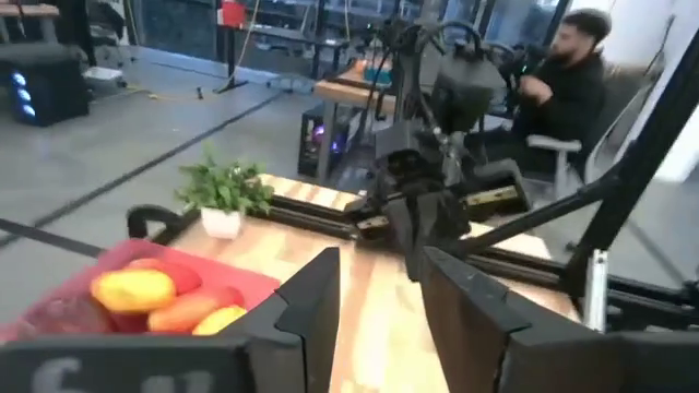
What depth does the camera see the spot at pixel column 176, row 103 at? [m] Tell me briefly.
It's 3.75 m away.
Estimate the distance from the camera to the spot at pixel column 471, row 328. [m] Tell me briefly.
About 0.07 m from the camera.
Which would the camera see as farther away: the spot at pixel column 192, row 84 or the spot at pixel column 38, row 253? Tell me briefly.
The spot at pixel column 192, row 84 is farther.
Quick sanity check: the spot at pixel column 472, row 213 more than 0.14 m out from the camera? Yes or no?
Yes.
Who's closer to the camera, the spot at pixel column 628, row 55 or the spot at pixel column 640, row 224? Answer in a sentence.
The spot at pixel column 640, row 224 is closer to the camera.
